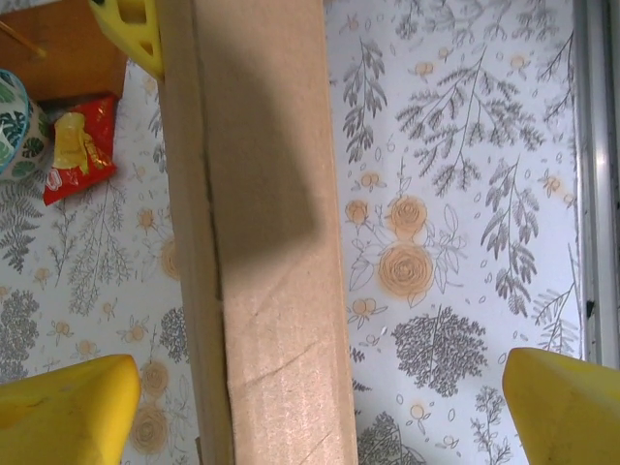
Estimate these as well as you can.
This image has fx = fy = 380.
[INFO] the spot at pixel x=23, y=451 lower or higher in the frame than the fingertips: lower
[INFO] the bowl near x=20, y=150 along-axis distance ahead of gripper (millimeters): 277
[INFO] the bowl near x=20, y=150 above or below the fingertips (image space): above
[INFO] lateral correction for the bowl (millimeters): 276 left
